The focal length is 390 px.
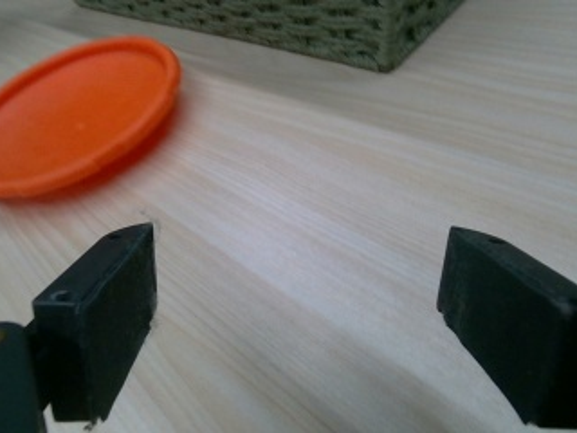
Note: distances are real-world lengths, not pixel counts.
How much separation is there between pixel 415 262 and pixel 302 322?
4.9 centimetres

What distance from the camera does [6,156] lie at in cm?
23.0

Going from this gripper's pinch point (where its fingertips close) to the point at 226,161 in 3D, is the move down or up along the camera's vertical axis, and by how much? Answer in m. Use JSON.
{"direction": "up", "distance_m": 0.036}

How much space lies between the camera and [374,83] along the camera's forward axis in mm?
227

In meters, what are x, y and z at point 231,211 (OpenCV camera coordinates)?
(-0.027, -0.002, 0.184)

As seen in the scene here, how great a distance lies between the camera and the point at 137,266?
0.08m

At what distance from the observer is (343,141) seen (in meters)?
0.20

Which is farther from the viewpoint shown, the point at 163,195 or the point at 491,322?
the point at 163,195

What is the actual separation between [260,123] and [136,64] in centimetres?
11.2

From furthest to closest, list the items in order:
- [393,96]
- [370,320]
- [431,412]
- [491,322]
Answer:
1. [393,96]
2. [370,320]
3. [431,412]
4. [491,322]

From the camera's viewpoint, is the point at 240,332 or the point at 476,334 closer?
the point at 476,334

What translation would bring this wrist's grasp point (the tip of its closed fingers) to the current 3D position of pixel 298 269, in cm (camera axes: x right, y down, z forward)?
(0.3, 1.5, 4.6)

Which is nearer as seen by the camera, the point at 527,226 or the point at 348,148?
the point at 527,226

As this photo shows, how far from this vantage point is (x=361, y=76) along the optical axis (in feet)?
0.77

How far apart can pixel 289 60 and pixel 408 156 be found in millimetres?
118

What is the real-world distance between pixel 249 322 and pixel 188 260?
0.04 meters

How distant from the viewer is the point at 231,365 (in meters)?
0.14

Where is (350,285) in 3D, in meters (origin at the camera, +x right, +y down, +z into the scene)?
(0.023, 0.026, 0.150)

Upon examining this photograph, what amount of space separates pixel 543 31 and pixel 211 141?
19.7 centimetres

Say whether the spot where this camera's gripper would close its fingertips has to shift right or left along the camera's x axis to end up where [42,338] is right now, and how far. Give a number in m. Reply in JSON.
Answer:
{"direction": "left", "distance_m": 0.040}

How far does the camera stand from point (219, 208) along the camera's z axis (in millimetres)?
186

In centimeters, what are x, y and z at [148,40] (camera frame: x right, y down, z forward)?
(-9.6, -12.0, 26.0)

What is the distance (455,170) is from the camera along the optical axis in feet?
0.58

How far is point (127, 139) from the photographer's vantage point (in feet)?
0.65

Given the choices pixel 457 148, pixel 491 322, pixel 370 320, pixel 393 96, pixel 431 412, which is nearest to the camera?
pixel 491 322

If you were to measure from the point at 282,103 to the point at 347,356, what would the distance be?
15.1 centimetres

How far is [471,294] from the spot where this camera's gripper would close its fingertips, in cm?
4.8
